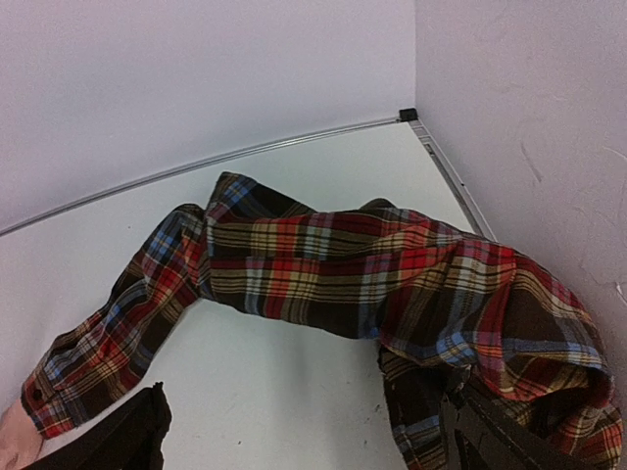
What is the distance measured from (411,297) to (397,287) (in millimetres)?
14

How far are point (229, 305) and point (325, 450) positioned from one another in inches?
6.68

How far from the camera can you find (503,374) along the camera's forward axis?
0.501ft

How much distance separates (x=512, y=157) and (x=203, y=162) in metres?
0.475

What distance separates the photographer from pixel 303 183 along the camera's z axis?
0.465m

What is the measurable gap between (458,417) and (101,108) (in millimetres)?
612

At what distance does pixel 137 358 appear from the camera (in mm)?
315

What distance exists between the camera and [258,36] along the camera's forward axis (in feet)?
1.413

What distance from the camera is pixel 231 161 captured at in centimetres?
53.3

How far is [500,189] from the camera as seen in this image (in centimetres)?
33.5

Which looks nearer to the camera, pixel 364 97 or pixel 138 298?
pixel 138 298

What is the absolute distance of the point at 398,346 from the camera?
9.35 inches

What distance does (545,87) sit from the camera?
214 mm

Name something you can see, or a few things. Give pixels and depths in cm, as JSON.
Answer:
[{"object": "plaid cloth", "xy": [392, 284], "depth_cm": 24.2}]

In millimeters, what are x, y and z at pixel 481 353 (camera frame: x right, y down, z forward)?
(98, 66, 165)

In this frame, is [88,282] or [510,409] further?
[88,282]

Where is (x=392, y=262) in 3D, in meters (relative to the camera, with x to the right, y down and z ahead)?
(0.064, 0.020, 0.247)

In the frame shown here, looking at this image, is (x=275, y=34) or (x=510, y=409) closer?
(x=510, y=409)
